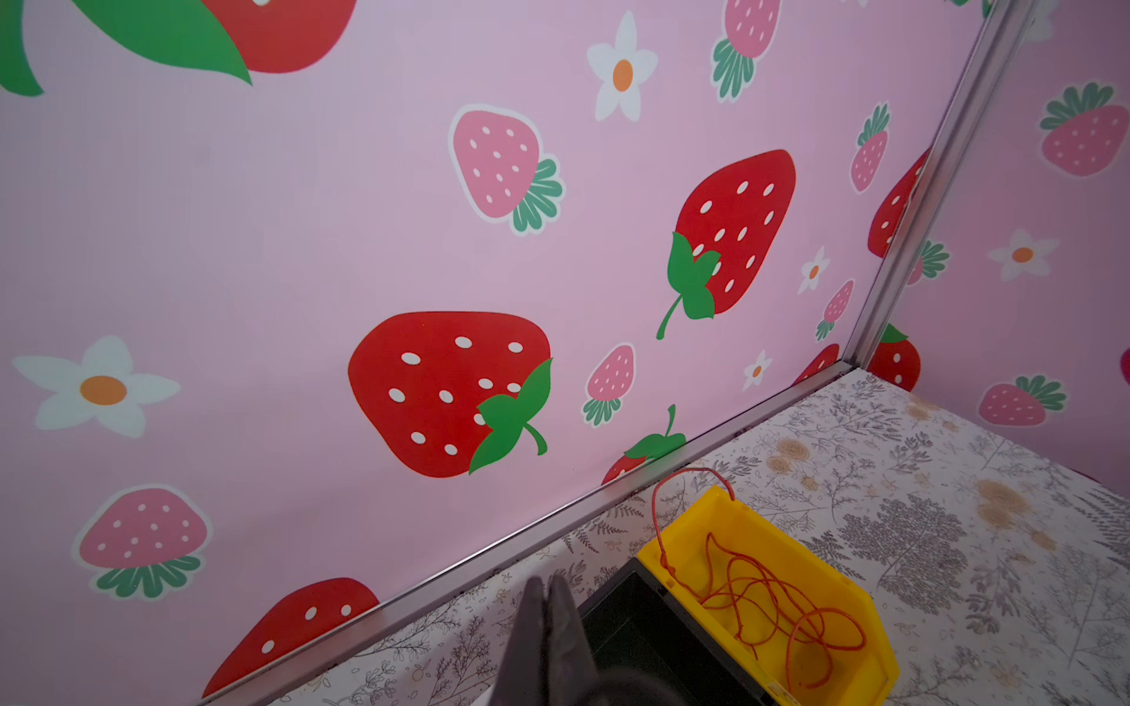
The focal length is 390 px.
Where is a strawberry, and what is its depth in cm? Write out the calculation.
Pixel: (449, 373)
Edge pixels: (355, 394), (548, 394)
Span in pixels = 548 - 355 = 193 px
True span ≈ 17.9 cm
Depth = focal length * true span / span in pixels = 390 * 17.9 / 193 = 36.2 cm
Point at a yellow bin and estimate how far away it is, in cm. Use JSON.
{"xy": [865, 670], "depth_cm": 30.7}
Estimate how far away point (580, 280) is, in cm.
36.6
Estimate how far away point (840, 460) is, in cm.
52.5
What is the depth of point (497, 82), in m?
0.259
